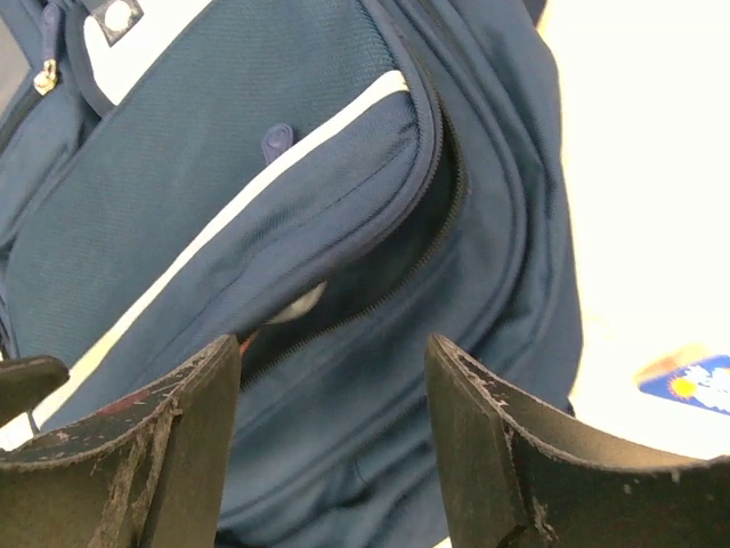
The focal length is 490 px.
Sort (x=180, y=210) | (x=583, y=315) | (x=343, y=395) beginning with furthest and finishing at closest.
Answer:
(x=583, y=315) → (x=180, y=210) → (x=343, y=395)

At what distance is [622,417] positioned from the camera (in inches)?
9.15

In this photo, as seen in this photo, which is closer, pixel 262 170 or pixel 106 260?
pixel 262 170

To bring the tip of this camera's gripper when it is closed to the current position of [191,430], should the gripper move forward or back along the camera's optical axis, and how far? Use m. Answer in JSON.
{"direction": "back", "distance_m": 0.052}

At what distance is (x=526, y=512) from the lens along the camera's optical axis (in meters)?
0.071

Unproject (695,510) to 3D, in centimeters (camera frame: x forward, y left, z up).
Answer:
(4.3, -2.8, -2.0)

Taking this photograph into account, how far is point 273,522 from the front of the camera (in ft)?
0.691

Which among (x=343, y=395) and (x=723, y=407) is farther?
(x=723, y=407)

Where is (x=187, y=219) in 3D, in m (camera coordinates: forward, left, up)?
(0.210, 0.077, 0.023)

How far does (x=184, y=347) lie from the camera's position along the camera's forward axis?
200mm

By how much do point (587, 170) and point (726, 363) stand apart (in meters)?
0.106

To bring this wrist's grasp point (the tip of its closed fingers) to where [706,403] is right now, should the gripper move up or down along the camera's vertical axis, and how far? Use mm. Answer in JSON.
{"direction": "down", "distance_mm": 35}

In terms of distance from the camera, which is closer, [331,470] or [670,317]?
[331,470]

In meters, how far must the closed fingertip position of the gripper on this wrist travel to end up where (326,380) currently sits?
0.040

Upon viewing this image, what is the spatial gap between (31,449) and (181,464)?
0.030 metres

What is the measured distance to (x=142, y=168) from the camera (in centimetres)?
22.0

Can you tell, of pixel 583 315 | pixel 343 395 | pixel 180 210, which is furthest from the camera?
pixel 583 315

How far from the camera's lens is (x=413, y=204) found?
174 mm

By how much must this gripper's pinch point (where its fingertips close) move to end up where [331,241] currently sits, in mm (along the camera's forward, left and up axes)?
(35, 3, 34)

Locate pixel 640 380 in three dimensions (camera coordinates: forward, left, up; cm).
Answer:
(23.2, -12.8, -5.0)

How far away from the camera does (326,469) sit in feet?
0.655

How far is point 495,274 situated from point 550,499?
0.123 metres

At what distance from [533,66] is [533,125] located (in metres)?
0.026

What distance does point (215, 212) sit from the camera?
0.206 metres

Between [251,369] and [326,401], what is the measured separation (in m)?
0.033

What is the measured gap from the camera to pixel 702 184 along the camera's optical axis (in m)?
0.237

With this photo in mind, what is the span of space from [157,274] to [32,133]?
11.8 centimetres
